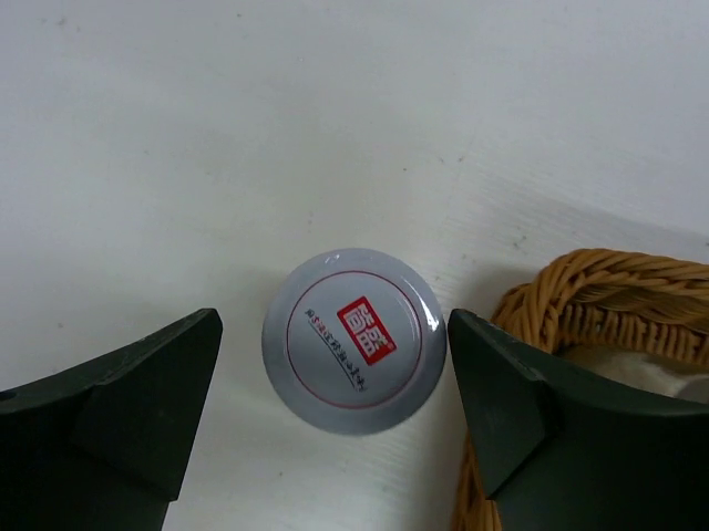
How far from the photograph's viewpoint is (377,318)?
14.0 centimetres

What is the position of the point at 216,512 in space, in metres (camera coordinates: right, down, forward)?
(-0.066, 0.122, 0.216)

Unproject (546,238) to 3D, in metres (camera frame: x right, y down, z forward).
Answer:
(0.115, -0.019, 0.247)

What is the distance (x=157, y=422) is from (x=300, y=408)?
0.152 ft

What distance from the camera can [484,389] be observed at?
11.0 cm

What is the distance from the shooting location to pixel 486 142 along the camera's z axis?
25.3 cm

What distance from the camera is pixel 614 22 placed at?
27.1 centimetres

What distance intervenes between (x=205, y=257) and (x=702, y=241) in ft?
0.943

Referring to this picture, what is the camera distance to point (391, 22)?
10.30 inches

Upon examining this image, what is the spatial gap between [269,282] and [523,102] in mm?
185

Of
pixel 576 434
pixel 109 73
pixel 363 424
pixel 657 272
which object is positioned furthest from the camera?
pixel 109 73

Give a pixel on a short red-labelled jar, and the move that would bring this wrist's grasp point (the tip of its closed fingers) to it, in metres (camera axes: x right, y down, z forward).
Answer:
(355, 340), offset (0.008, 0.005, -0.010)

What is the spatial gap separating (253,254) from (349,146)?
0.083m

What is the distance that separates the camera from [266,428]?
224 mm

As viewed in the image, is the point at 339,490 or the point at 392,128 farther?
the point at 392,128

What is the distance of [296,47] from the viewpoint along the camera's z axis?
0.256 meters

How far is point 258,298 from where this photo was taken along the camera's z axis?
233 mm

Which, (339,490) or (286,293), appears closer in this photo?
(286,293)
